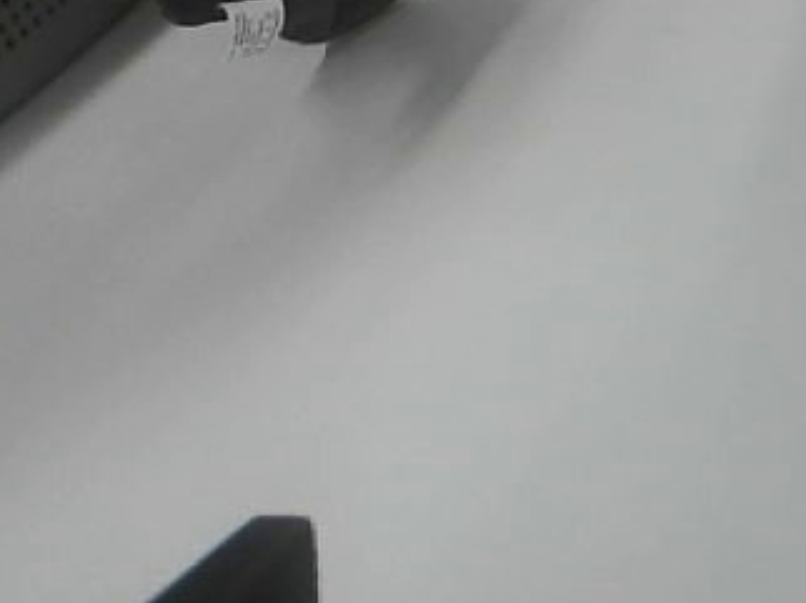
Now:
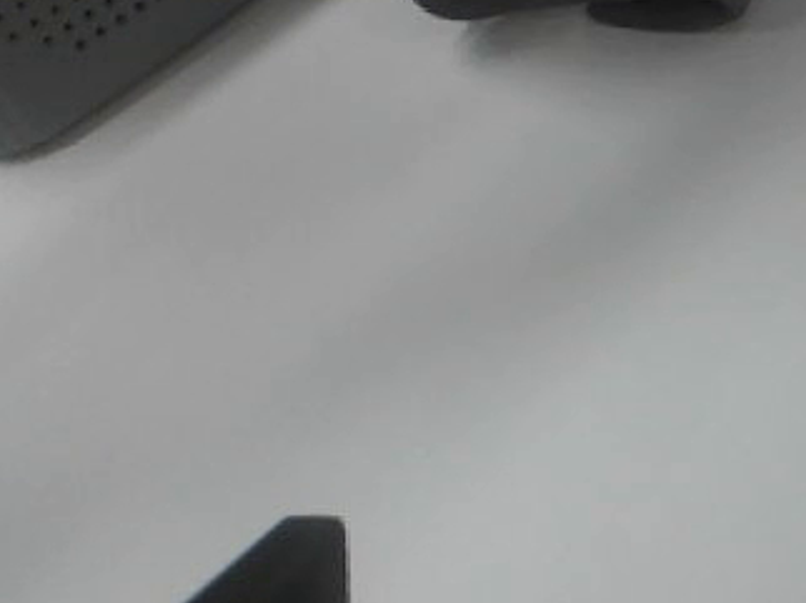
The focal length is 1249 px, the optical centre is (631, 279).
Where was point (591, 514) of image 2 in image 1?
[449, 452]
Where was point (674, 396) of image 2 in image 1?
[498, 359]
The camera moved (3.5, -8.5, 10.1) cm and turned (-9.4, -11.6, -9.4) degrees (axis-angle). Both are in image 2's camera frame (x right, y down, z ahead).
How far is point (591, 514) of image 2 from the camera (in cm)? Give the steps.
Same point in image 1: (449, 452)
Lens distortion: small
Without the rotation = (449, 452) rotated by (9.4, 11.6, 9.4) degrees = (694, 235)
Disparity in y = 235 − 514 = -279 px
Pixels from centre = 235 − 279 = -44 px
Depth = (focal length × move down − pixels from centre × move ahead) ÷ disparity = (1249 × (-8.5) − (-44) × 10.1) ÷ (-279) = (-10616.5 − (-444.4)) ÷ (-279) = -10172.1 ÷ (-279) = 36.5 cm
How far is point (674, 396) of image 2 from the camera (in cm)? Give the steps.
Same point in image 1: (498, 359)
Lens distortion: small
Without the rotation = (498, 359) rotated by (9.4, 11.6, 9.4) degrees = (757, 152)
Disparity in y = 152 − 396 = -244 px
Pixels from centre = 152 − 279 = -127 px
Depth = (focal length × move down − pixels from centre × move ahead) ÷ disparity = (1249 × (-8.5) − (-127) × 10.1) ÷ (-244) = (-10616.5 − (-1282.7)) ÷ (-244) = -9333.8 ÷ (-244) = 38.3 cm
